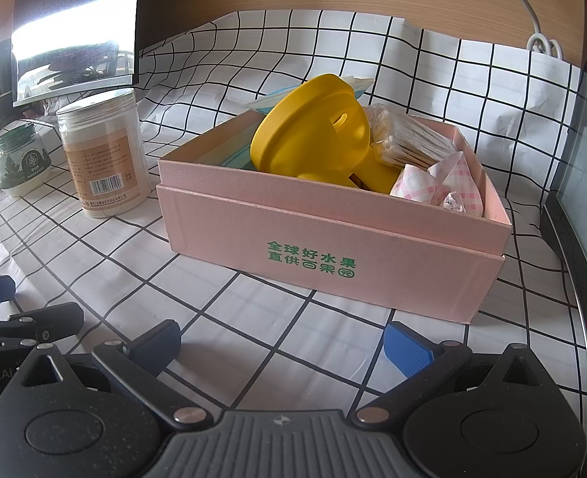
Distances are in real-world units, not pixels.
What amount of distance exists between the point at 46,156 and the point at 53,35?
37.7 cm

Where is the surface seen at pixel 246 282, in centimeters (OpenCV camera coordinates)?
(-2.8, 2.6, 19.2)

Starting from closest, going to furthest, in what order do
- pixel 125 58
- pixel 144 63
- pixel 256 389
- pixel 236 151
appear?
pixel 256 389
pixel 236 151
pixel 125 58
pixel 144 63

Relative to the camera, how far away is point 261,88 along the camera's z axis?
1.220ft

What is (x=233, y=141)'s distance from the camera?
24.9cm

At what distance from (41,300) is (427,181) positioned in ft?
0.848

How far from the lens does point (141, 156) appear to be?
9.98 inches

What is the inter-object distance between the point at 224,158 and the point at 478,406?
0.232 m

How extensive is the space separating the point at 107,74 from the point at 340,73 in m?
0.349

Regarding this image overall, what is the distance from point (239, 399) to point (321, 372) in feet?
0.134

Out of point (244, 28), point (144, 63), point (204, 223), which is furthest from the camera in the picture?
point (144, 63)

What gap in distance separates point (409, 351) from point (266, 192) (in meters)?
0.100

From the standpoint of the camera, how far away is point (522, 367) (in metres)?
0.068

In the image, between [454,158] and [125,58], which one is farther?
[125,58]

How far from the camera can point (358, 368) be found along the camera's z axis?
145 millimetres

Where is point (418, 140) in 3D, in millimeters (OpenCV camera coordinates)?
(87, -68, 201)

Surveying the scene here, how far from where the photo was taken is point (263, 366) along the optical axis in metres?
0.146

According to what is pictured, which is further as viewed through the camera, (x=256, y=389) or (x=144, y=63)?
(x=144, y=63)

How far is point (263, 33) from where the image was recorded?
1.255 ft

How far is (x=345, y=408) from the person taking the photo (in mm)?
129

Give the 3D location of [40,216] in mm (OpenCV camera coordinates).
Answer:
(-260, -26, 251)

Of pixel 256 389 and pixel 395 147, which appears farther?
pixel 395 147

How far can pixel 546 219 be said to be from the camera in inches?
9.30
